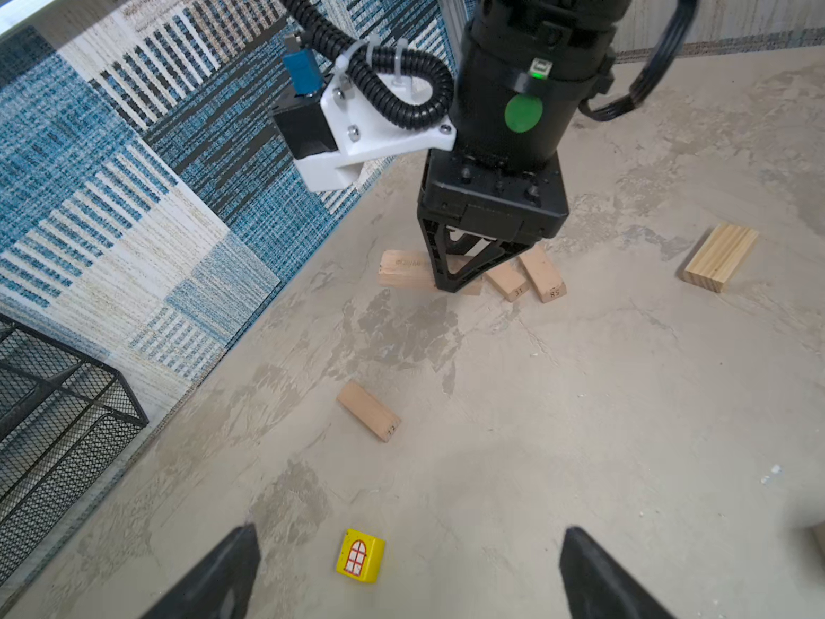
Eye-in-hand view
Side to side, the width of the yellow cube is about 3 cm.
